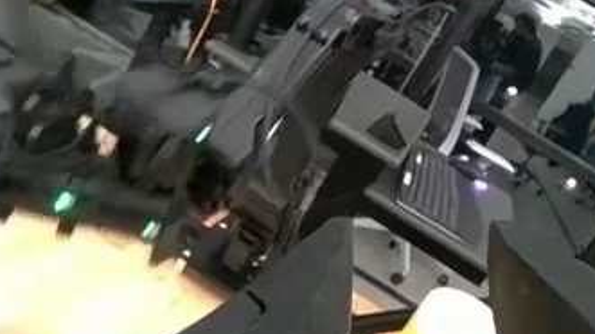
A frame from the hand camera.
<question>Guess how far pixel (x=87, y=42) is from the lens. Tell me briefly.</question>
<answer>354.7 cm, roughly.</answer>
<question>Measure pixel (x=394, y=329) to pixel (x=329, y=43), straight line. Tell me briefly.</question>
<answer>38.5 cm</answer>
<question>If I'm looking through this camera, how far away is pixel (x=394, y=329)? Tell me briefly.</question>
<answer>Somewhere near 72.9 cm.</answer>
<question>Measure pixel (x=87, y=42) to pixel (x=49, y=266), straight line. Tell me briefly.</question>
<answer>~315.3 cm</answer>
<question>How far away from the viewer does pixel (x=329, y=43) sit? Tell me briefly.</question>
<answer>Somewhere near 53.1 cm.</answer>
<question>Compute the depth of pixel (x=49, y=266) in camera coordinates. Answer in a sentence.</question>
<answer>Pixel (x=49, y=266) sits about 66.5 cm away.</answer>
<question>Camera distance of pixel (x=585, y=17)? Tell me briefly.</question>
<answer>Roughly 314.1 cm.</answer>
<question>Which lies at the greater depth: pixel (x=567, y=83) or pixel (x=148, y=331)? Answer in a sentence.</question>
<answer>My answer is pixel (x=567, y=83).</answer>
